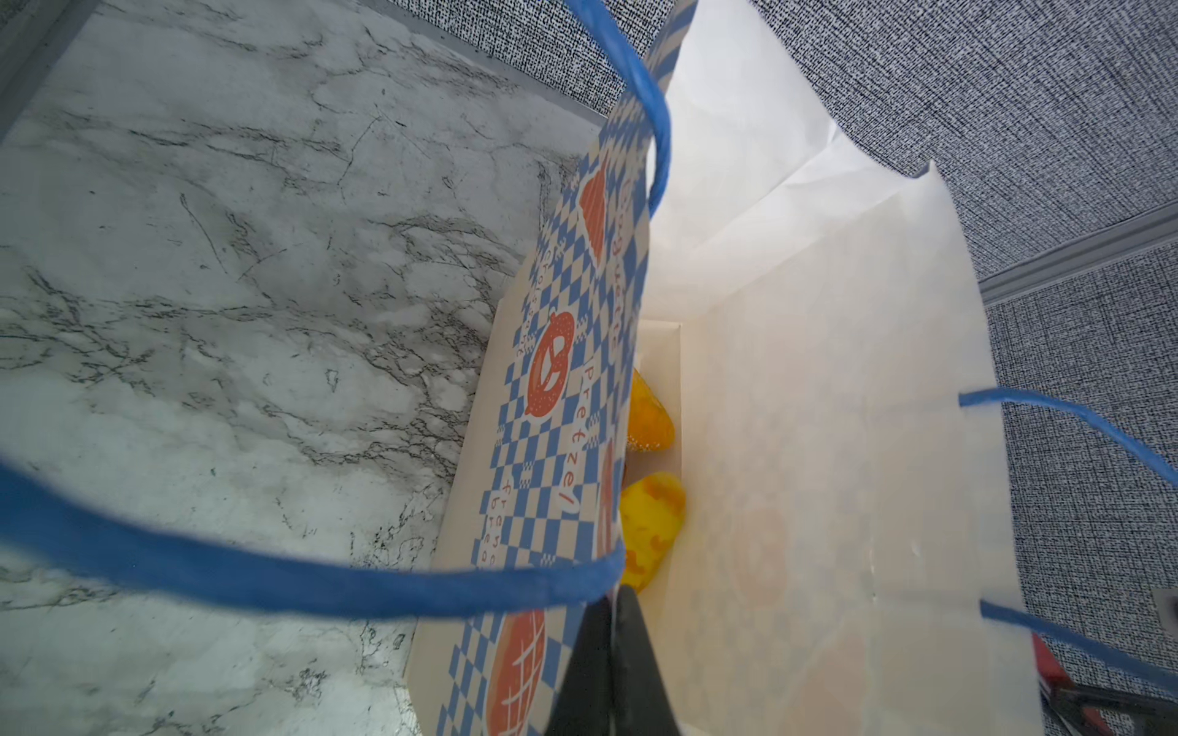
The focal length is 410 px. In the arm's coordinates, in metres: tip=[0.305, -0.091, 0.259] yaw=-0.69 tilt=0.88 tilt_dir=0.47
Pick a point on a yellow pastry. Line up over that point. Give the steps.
Yellow pastry: at (660, 509)
Where the gripper would land: (598, 611)
Error right in the picture ~ 0.137 m
Error up in the picture ~ 0.025 m
Picture right, in the arm's axes = (cos(yaw), sin(yaw)) = (cos(-0.69), sin(-0.69)) = (0.771, -0.637)
Picture up, in the arm's axes = (-sin(yaw), cos(yaw)) = (0.637, 0.771)
Move = error right * picture right + error up * picture up = 0.137 * (0.771, -0.637) + 0.025 * (0.637, 0.771) = (0.122, -0.068) m
Target = tip + move = (0.305, -0.091) + (0.122, -0.068) = (0.427, -0.159) m
Distance to move = sqrt(0.122**2 + (-0.068)**2) = 0.140 m
Already lined up (within 0.02 m)? 0.140 >= 0.02, so no
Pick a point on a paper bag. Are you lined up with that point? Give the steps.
Paper bag: at (819, 259)
Where the gripper would land: (598, 611)
Error right in the picture ~ 0.165 m
Error up in the picture ~ 0.155 m
Picture right, in the arm's axes = (cos(yaw), sin(yaw)) = (cos(-0.69), sin(-0.69)) = (0.771, -0.637)
Picture up, in the arm's axes = (-sin(yaw), cos(yaw)) = (0.637, 0.771)
Move = error right * picture right + error up * picture up = 0.165 * (0.771, -0.637) + 0.155 * (0.637, 0.771) = (0.226, 0.014) m
Target = tip + move = (0.305, -0.091) + (0.226, 0.014) = (0.531, -0.077) m
Distance to move = sqrt(0.226**2 + 0.014**2) = 0.226 m
Lined up (within 0.02 m)? 0.226 >= 0.02, so no
